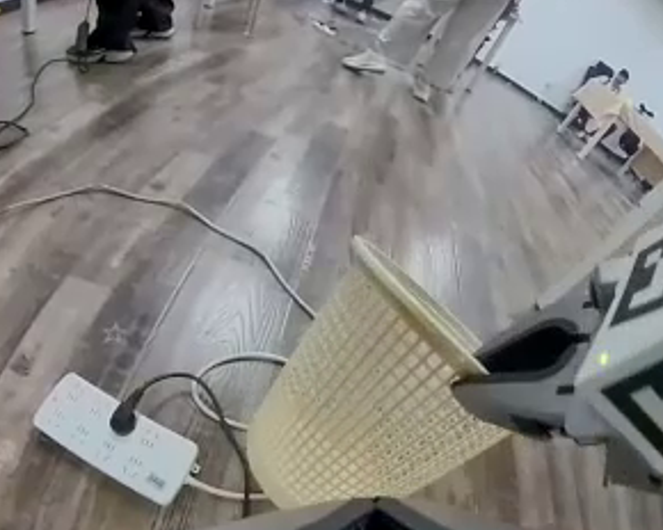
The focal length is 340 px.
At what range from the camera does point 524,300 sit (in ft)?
2.985

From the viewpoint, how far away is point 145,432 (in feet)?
1.306

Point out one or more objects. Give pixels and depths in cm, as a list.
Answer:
- power strip [115,439]: 37.8 cm

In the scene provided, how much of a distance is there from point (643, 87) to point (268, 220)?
20.483ft

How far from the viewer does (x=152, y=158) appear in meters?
0.824

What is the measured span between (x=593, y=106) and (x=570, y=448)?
12.476 ft

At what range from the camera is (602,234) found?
1676 millimetres

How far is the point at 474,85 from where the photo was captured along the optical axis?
10.375 feet

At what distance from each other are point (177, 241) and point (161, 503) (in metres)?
0.481

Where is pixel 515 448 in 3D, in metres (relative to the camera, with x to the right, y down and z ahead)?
(0.362, 0.356, 0.549)

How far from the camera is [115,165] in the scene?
0.771 metres

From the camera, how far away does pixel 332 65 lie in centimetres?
185.4

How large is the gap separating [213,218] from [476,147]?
150.9cm

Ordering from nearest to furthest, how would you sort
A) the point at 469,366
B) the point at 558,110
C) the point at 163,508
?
the point at 469,366 < the point at 163,508 < the point at 558,110

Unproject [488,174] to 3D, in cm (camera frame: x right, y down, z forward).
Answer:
(71.0, -43.8, 148.9)

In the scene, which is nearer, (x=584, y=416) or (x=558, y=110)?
(x=584, y=416)

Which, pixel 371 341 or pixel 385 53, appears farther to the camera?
pixel 385 53

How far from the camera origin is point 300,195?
89.6cm
